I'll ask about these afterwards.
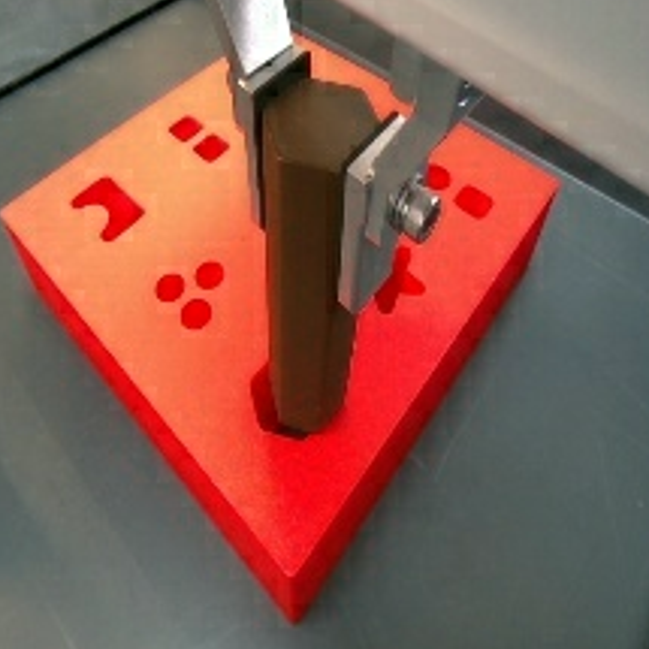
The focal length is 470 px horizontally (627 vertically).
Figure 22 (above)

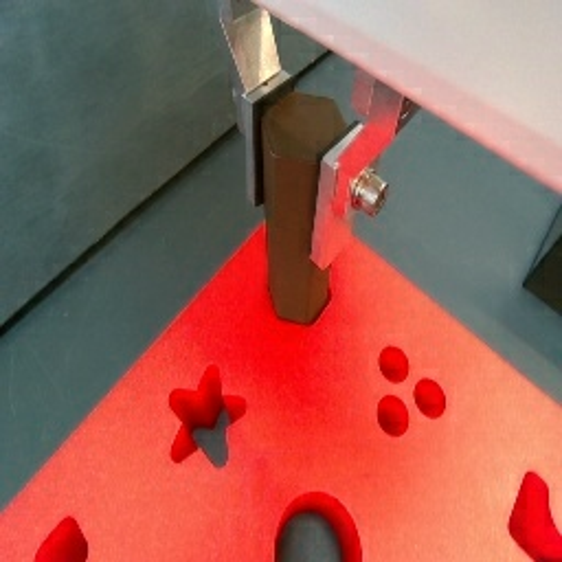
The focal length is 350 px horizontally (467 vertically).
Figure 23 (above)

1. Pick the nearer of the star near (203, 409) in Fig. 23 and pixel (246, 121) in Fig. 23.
pixel (246, 121) in Fig. 23
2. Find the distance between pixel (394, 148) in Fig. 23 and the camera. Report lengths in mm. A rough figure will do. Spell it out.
three hundred thirteen millimetres
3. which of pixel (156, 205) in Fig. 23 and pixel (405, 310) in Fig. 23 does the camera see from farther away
pixel (156, 205) in Fig. 23
